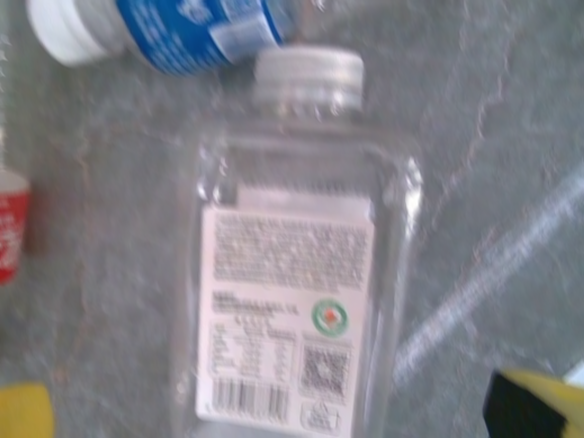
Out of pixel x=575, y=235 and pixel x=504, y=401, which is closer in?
Pixel x=504, y=401.
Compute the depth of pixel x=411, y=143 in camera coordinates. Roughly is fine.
19 centimetres.
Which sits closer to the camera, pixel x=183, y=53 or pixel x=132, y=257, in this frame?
Pixel x=183, y=53.
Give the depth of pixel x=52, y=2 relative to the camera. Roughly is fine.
16 centimetres.
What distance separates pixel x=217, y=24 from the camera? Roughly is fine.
14 centimetres.
